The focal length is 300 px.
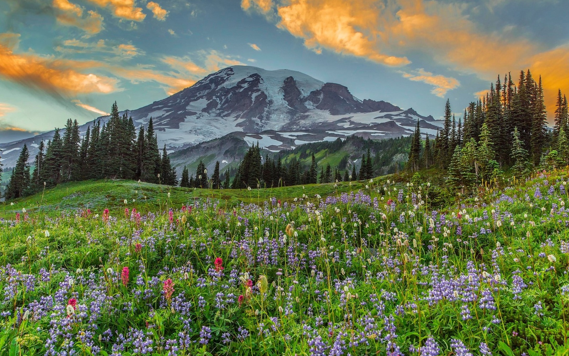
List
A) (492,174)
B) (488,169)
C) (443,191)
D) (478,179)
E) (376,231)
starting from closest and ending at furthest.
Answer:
1. (376,231)
2. (443,191)
3. (492,174)
4. (478,179)
5. (488,169)

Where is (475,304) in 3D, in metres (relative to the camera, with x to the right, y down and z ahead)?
(2.41, 1.60, 3.85)

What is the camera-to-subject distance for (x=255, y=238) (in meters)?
7.35

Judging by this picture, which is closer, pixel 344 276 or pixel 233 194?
pixel 344 276

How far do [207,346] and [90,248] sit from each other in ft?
13.4

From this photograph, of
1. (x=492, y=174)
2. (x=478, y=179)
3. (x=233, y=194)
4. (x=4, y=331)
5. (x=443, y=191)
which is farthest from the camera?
(x=233, y=194)

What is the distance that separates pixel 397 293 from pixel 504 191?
12100mm

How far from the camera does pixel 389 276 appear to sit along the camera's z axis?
5.13 metres

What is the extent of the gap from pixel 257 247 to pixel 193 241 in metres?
1.41

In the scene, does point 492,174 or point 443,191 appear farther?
point 492,174

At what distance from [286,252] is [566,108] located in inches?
4054

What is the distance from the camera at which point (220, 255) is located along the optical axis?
6.30m

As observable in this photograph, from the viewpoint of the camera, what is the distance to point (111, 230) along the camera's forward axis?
7622 millimetres

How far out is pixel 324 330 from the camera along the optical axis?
144 inches

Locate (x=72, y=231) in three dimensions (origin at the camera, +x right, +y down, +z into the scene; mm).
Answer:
(-5235, 1324, 7457)

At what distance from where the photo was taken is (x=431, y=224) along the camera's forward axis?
209 inches

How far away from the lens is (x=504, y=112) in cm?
7944

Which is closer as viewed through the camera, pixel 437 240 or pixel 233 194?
pixel 437 240

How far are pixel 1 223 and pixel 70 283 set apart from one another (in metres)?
8.74

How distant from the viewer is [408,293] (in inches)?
175

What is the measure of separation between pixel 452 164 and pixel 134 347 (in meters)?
65.8

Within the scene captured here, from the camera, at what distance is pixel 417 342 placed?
3.50 meters

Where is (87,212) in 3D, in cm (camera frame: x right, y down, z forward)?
(-726, 126, 1113)
